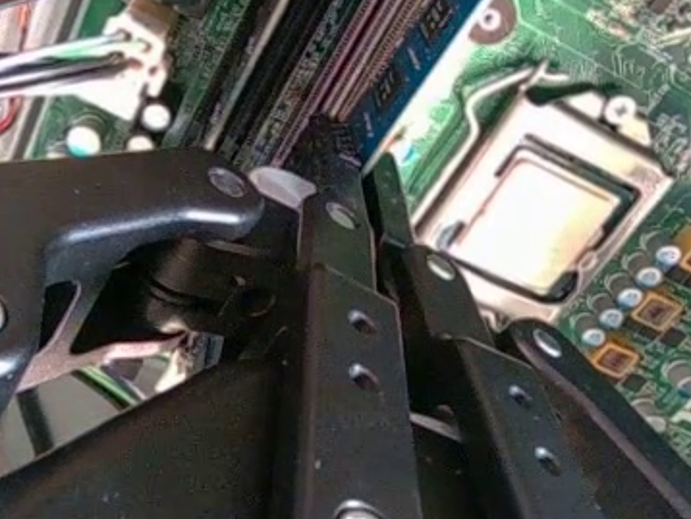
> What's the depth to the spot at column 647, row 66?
around 7.1 inches
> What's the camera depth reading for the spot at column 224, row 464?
around 3.0 inches
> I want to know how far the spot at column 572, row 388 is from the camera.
around 4.6 inches
